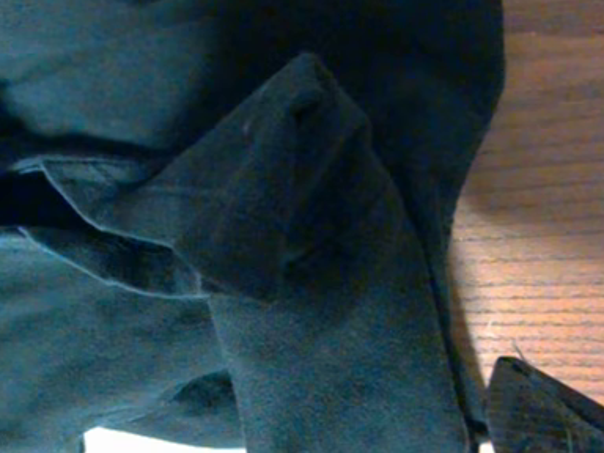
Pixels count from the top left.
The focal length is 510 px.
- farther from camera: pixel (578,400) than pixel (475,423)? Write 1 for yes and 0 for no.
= 0
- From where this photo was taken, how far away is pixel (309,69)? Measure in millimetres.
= 99
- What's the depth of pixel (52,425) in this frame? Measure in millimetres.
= 154
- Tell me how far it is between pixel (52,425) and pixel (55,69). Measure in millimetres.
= 110
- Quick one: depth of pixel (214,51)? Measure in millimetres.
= 132
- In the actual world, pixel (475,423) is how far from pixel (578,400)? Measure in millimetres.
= 71
